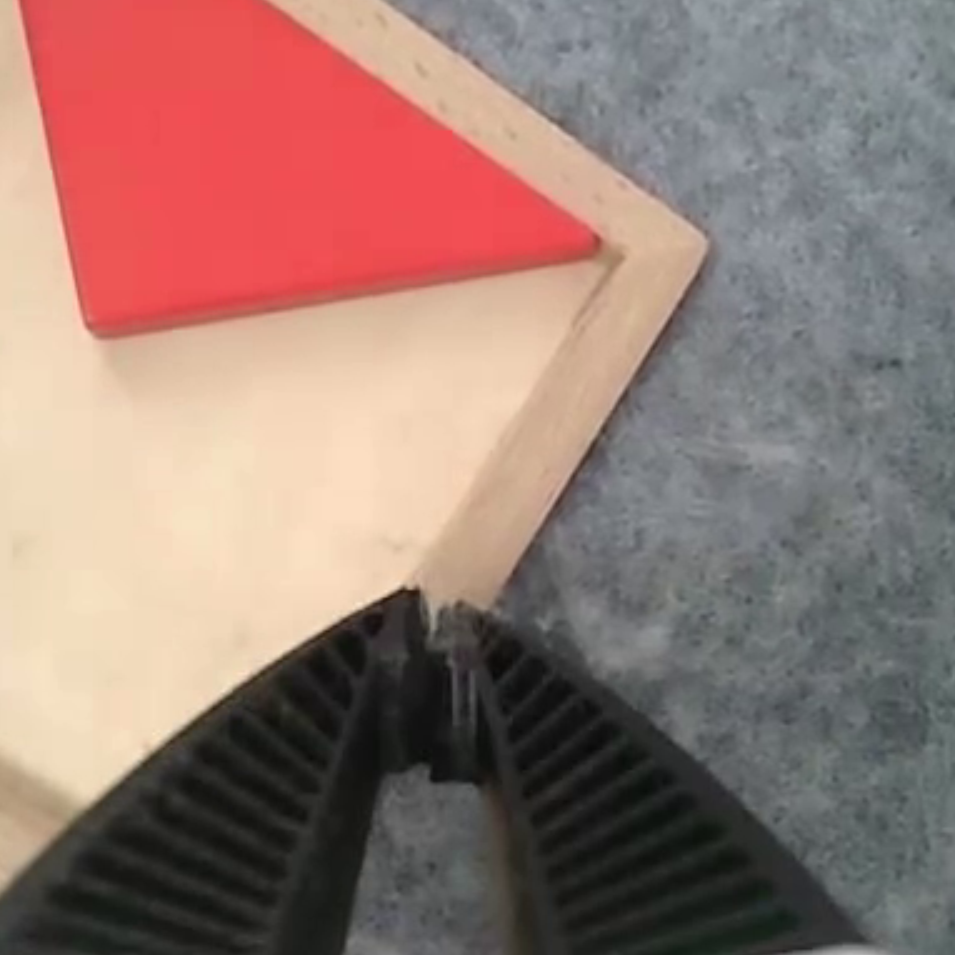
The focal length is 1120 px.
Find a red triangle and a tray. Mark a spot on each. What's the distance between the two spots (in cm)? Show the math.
Red triangle: pixel (231, 138), depth ≈ 14.8 cm
Tray: pixel (556, 413), depth ≈ 15.4 cm
Gap in the image plane ≈ 5.6 cm
Depth gap = 15.4 - 14.8 = 0.6 cm
Total distance = √(gap in the image plane² + depth gap²) = √(5.6² + 0.6²) = 5.6 cm
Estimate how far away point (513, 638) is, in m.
0.12
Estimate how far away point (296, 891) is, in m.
0.09
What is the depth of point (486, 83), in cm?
15.6
